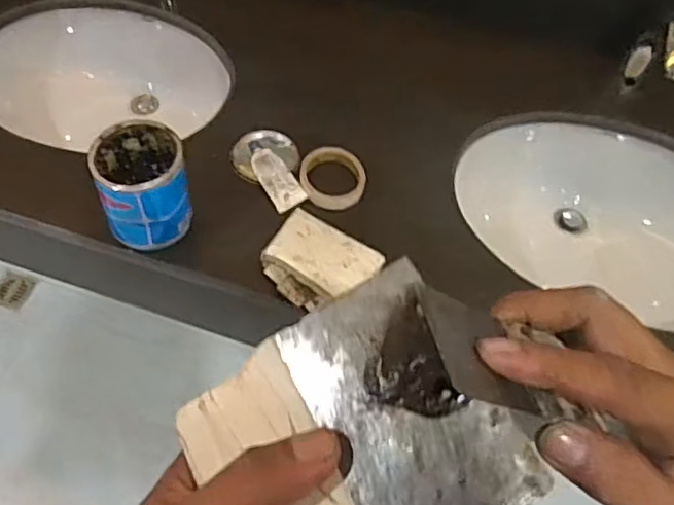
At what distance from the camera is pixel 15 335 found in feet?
5.147

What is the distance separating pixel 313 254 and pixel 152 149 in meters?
0.242

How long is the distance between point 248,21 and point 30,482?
3.631 feet

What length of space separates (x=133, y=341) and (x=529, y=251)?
994 millimetres

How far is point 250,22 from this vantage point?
990mm

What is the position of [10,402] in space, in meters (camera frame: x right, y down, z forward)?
(-0.794, 0.362, 1.482)

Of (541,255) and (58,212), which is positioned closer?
(58,212)

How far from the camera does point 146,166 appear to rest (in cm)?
78.5

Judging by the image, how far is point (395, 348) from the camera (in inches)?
9.06

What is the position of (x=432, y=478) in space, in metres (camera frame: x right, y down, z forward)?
(0.030, 0.073, 0.216)

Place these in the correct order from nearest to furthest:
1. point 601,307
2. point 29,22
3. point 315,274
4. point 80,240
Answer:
point 601,307 < point 315,274 < point 80,240 < point 29,22

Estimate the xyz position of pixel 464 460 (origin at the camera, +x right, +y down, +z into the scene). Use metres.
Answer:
(0.040, 0.067, 0.216)

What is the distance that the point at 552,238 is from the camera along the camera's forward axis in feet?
3.608

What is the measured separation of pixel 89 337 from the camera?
1592 mm

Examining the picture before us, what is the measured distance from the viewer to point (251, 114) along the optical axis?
98.2 centimetres

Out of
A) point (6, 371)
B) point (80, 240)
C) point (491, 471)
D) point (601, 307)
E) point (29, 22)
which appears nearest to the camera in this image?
point (491, 471)

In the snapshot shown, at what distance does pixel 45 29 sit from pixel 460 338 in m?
1.068

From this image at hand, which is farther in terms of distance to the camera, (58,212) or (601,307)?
(58,212)

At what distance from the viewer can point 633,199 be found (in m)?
1.073

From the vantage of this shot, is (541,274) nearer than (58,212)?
No

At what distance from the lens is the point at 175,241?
0.790m

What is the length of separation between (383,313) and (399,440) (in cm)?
4.4

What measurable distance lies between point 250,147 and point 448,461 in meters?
0.704
